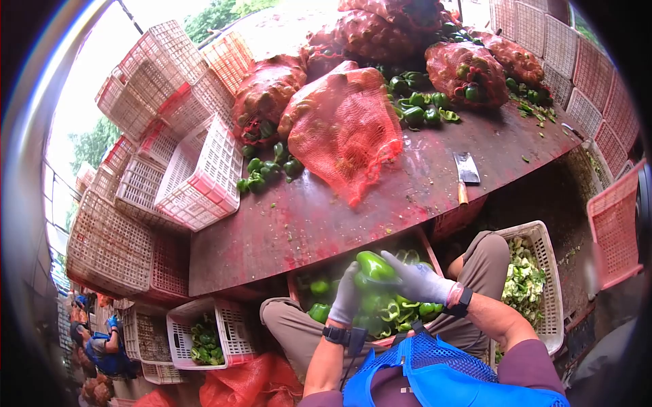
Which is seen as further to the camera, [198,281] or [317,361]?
[198,281]

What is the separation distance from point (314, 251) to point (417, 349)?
44.7cm

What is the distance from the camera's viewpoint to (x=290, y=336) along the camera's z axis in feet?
1.595

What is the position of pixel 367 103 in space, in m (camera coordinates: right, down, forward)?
(0.124, -0.415, 0.673)

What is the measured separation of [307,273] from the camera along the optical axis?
2.526ft

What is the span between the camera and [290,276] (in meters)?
0.735

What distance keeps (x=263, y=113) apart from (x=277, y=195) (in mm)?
409

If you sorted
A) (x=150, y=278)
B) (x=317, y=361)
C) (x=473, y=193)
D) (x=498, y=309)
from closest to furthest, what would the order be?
(x=498, y=309) < (x=317, y=361) < (x=473, y=193) < (x=150, y=278)

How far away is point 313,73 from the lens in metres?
1.096

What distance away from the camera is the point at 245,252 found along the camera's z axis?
766 mm

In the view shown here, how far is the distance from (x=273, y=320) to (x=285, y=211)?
0.414m

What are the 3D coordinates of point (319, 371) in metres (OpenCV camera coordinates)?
(-0.028, 0.320, 0.347)

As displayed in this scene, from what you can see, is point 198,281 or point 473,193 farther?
point 198,281

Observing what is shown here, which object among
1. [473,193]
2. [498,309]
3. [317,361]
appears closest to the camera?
[498,309]

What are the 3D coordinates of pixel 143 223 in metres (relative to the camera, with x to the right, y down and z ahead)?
(-0.978, 0.030, 0.749)

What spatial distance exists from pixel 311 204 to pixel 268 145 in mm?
477

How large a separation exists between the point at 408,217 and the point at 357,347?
40.8cm

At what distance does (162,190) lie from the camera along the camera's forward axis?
2.489ft

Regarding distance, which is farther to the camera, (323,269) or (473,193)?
(323,269)

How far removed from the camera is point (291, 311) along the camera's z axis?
546 millimetres

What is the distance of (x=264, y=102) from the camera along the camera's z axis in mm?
814

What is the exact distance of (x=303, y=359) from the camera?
46.1cm

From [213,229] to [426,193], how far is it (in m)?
0.929
